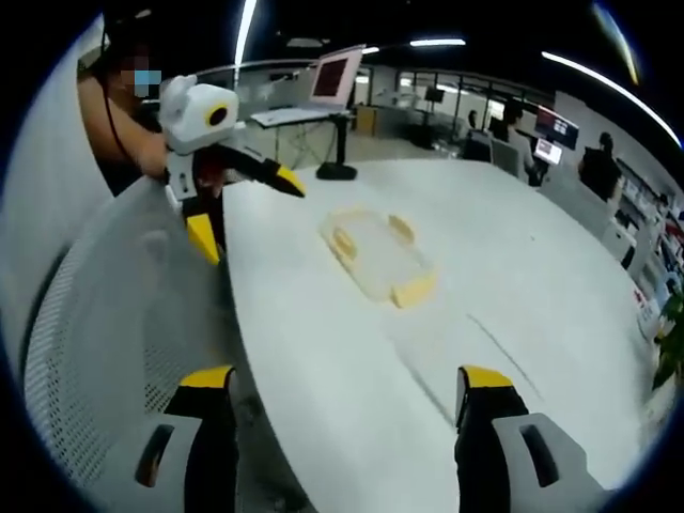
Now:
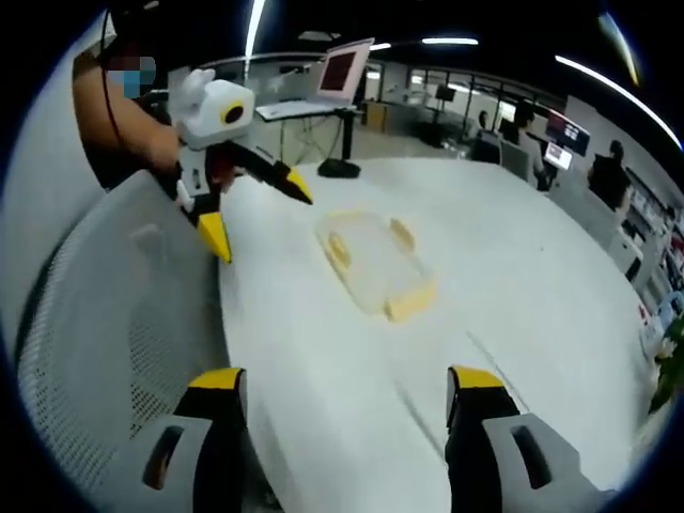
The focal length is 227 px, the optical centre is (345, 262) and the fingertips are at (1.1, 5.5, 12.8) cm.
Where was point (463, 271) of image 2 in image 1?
[461, 262]
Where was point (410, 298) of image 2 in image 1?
[414, 287]
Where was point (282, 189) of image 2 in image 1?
[274, 185]
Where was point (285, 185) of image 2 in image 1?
[276, 181]
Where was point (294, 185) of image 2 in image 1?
[285, 180]
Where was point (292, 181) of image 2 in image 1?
[283, 176]
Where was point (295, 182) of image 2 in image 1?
[286, 177]
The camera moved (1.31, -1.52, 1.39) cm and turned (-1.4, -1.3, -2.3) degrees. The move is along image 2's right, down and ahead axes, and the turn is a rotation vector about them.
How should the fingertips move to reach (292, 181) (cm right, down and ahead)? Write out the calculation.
Match in image 1: (283, 176)
Lens distortion: too large to triangulate
Depth by eye ~ 25.0 cm
Right of the camera ~ -6.2 cm
Down from the camera ~ -9.5 cm
Offset = (right, down, depth) - fingertips = (-6.2, -9.5, 25.0) - (1.1, 5.5, 12.8) = (-7.3, -15.0, 12.2) cm
Between the fingers? no
